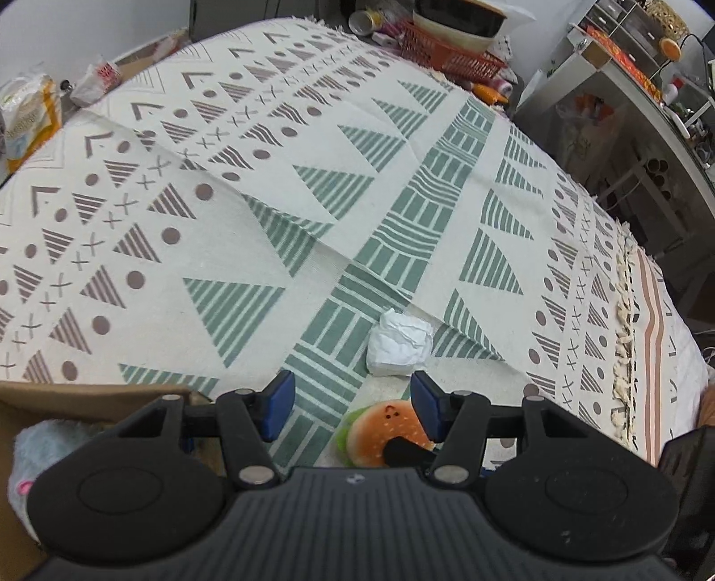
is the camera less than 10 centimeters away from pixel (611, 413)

no

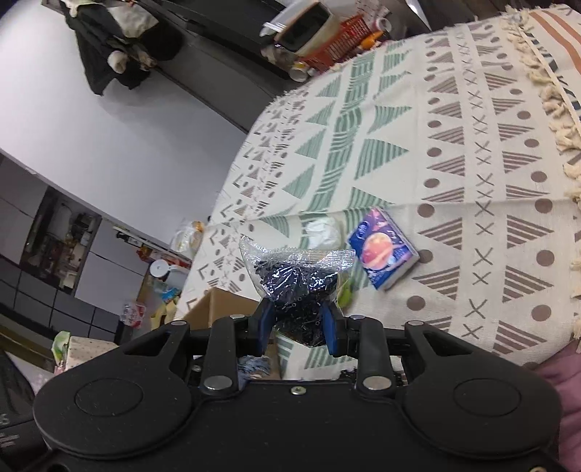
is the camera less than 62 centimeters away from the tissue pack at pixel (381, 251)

yes

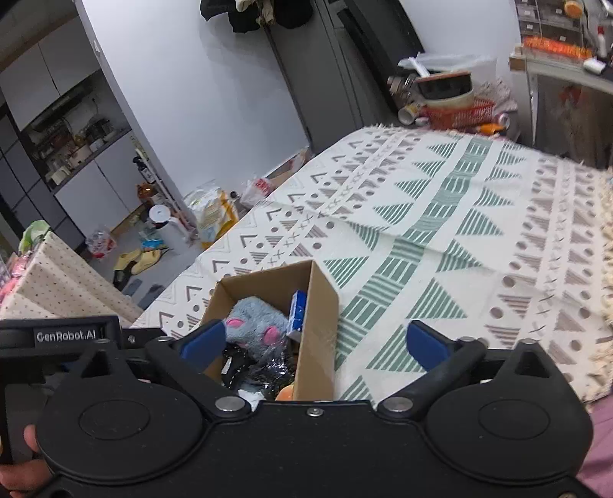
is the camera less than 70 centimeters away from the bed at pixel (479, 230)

yes

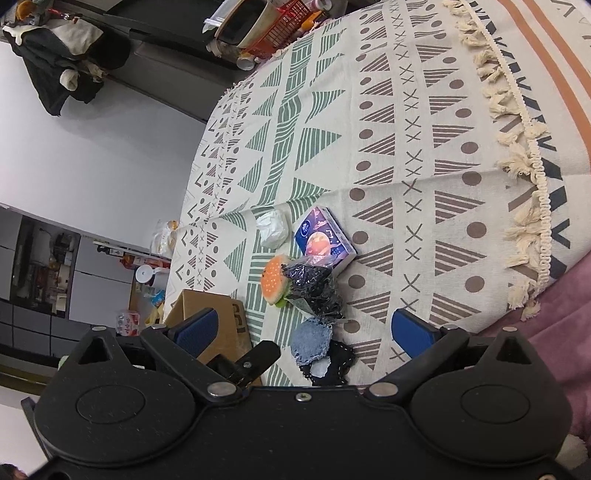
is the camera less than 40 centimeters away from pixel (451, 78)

yes

